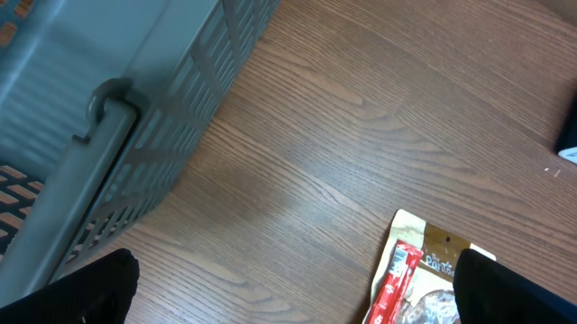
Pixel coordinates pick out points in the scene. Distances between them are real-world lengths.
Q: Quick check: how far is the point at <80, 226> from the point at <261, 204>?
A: About 25.6 cm.
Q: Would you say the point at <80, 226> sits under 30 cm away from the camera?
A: Yes.
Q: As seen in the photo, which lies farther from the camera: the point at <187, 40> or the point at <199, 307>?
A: The point at <199, 307>.
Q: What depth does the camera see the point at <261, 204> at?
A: About 38.3 cm.
